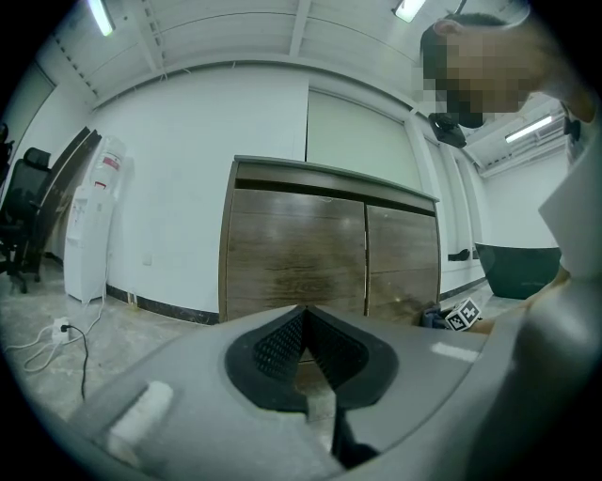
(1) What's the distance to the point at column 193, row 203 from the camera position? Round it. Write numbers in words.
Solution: Seventy-seven centimetres
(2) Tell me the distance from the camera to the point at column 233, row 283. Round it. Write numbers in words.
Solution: Twenty-nine centimetres
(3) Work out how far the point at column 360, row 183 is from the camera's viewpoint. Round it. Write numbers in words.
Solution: Thirty-nine centimetres
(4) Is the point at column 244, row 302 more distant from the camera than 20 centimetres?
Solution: Yes
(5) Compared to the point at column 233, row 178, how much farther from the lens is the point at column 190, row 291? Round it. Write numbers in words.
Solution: Thirty-nine centimetres
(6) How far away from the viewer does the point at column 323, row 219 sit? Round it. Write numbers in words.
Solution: Thirty-six centimetres
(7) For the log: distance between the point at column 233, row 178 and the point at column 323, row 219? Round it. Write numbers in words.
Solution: Twenty-five centimetres
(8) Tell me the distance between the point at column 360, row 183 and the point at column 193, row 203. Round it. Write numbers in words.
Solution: Ninety-five centimetres
